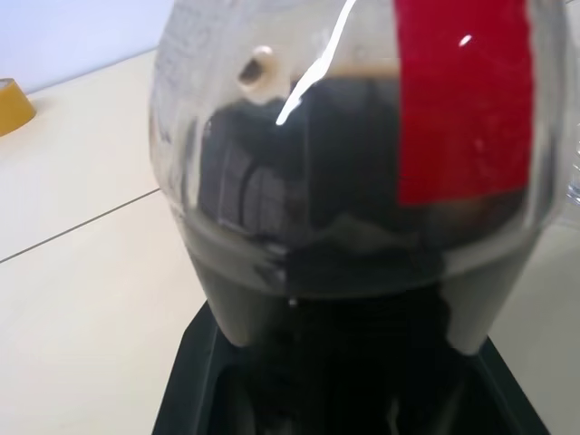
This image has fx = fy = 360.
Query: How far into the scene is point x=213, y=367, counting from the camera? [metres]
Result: About 0.063 m
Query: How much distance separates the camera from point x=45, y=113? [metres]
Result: About 0.403 m
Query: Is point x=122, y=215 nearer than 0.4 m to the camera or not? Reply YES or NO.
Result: YES
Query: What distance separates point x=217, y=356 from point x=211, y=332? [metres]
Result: About 0.006 m
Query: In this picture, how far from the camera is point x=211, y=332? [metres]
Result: About 0.069 m
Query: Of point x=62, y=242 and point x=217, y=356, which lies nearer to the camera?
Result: Point x=217, y=356
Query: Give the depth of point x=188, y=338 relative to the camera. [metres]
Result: About 0.070 m
